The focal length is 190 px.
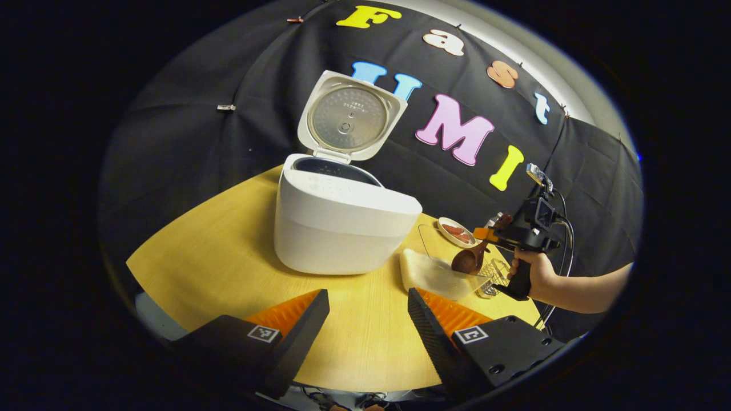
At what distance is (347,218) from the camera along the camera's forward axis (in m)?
0.221

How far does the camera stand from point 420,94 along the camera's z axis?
639 millimetres

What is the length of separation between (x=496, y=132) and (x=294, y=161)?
95.4cm

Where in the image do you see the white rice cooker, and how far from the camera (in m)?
[337,228], 0.227 m

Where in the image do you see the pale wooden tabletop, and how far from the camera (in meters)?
(228, 257), 0.244 meters

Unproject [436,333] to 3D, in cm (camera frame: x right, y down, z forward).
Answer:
(4.0, 7.9, 7.4)

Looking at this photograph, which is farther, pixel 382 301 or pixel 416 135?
pixel 416 135

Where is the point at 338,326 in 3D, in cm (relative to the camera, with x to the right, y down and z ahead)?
(-4.0, 20.1, 22.1)

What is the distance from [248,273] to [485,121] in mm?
1092

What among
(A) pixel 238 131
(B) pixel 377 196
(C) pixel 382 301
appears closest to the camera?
(B) pixel 377 196

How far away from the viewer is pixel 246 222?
13.31 inches

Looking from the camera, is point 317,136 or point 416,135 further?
point 416,135

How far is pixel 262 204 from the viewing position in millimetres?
419

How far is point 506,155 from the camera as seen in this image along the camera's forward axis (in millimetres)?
735

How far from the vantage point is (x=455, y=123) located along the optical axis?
69.2 cm

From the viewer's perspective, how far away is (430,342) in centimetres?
7.6

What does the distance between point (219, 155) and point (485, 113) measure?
1.327 meters

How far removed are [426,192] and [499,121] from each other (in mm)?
628

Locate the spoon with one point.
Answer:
(468, 260)

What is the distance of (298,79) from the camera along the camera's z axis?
589mm
